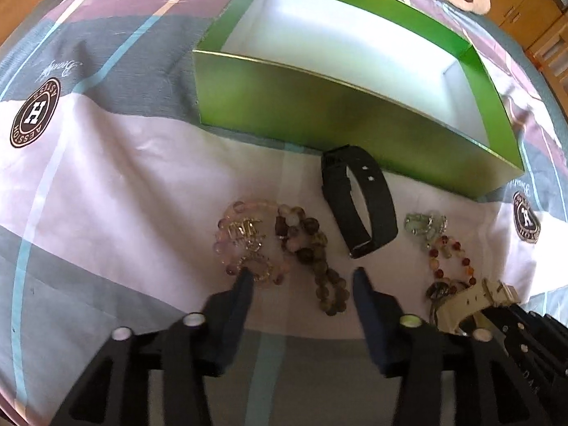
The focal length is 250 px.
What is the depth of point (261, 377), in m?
0.133
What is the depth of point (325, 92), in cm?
13.3
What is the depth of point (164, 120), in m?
0.166
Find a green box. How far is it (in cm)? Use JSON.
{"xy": [258, 96], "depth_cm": 14.3}
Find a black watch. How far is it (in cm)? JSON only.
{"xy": [336, 185], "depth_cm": 17.6}
